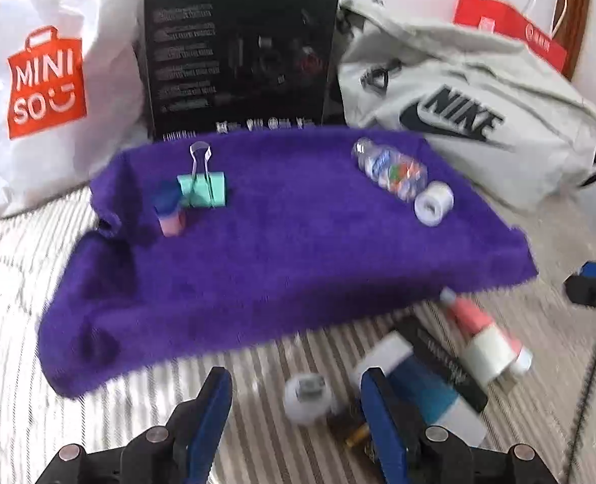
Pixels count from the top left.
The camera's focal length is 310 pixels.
<question>In this photo, does point [373, 462] lie less than 70 mm from the point the shot was taken from?</question>
<answer>no</answer>
<question>Which is more close to camera, point [158, 294] or point [275, 184]?</question>
<answer>Looking at point [158, 294] and point [275, 184], what sits nearer the lens is point [158, 294].</answer>
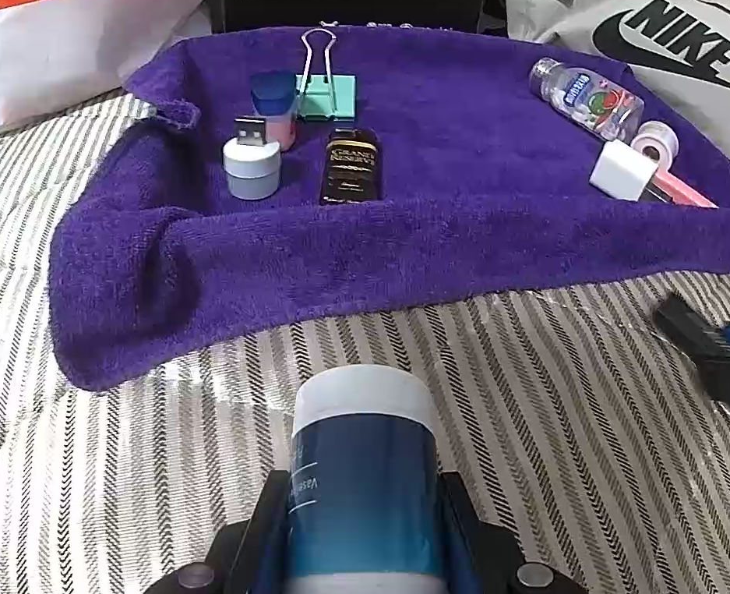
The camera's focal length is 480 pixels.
<question>In this photo, does point [267, 592] lie less than 100 mm from the point the shot was taken from?</question>
<answer>yes</answer>
<question>Which is more close to camera, point [204, 266] or point [34, 39]?</question>
<answer>Looking at point [204, 266] and point [34, 39], what sits nearer the lens is point [204, 266].</answer>
